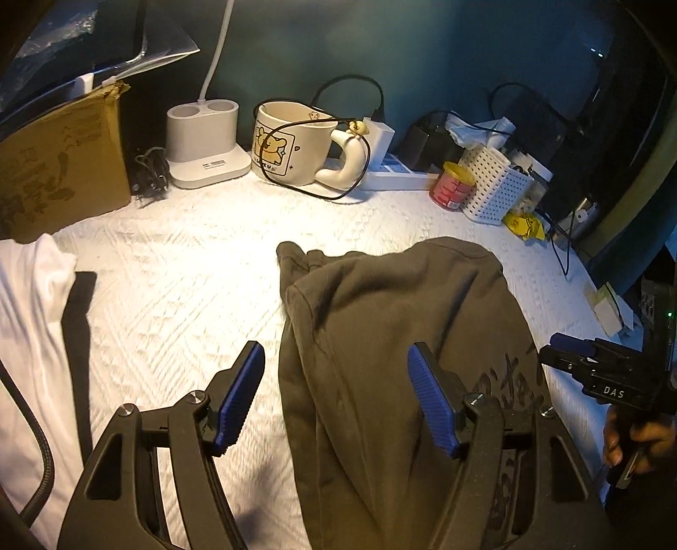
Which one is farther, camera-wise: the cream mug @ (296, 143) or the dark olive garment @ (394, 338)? the cream mug
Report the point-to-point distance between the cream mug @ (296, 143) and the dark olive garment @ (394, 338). 21.2 centimeters
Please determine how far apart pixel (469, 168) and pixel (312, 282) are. 33.5 centimeters
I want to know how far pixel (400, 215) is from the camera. 31.0 centimeters
